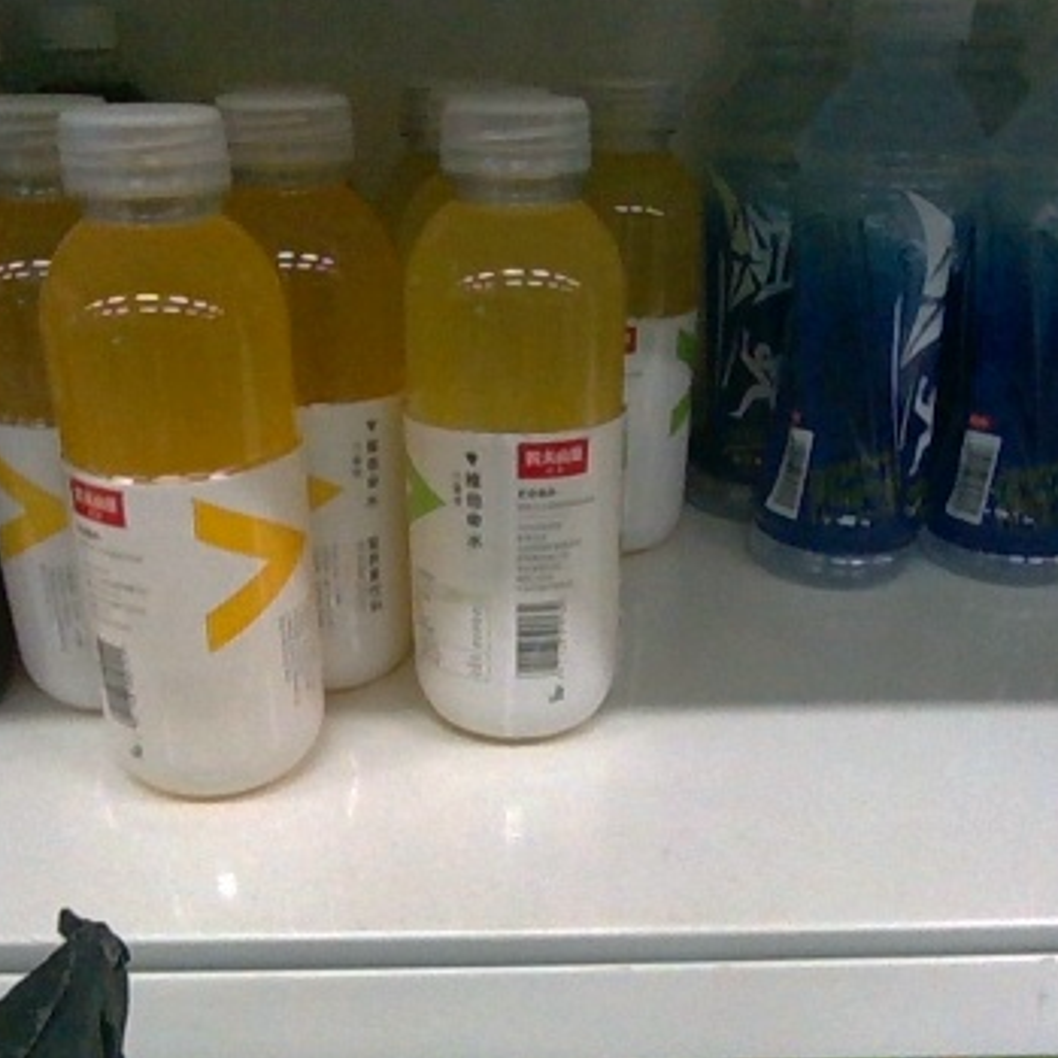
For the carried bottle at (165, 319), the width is 58 millimeters.
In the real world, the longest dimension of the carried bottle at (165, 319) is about 181 millimeters.
